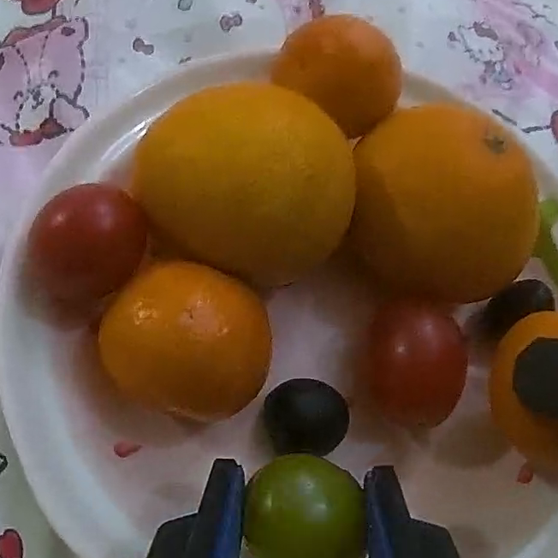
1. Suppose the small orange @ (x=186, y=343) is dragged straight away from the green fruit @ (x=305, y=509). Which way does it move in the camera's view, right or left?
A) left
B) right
A)
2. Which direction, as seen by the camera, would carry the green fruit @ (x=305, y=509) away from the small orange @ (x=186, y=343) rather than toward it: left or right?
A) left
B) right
B)
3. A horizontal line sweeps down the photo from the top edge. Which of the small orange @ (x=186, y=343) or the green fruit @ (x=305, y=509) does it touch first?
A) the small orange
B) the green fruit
A)
